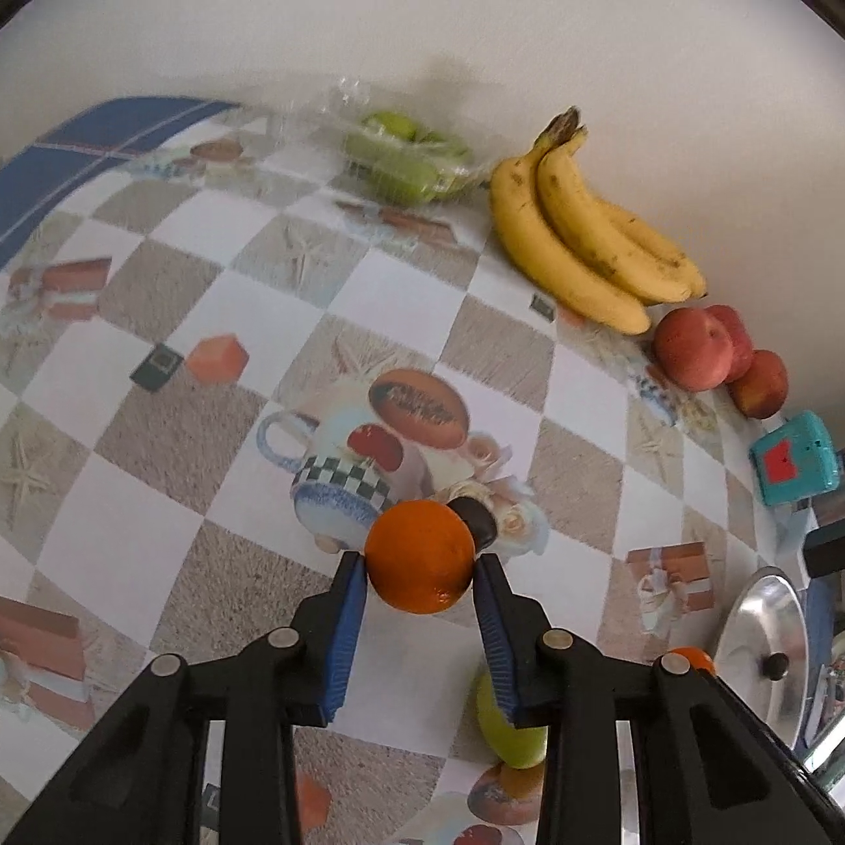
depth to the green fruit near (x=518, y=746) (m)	0.121
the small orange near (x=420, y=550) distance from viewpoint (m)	0.113
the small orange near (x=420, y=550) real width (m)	0.033
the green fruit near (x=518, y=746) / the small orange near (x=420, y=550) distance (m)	0.093
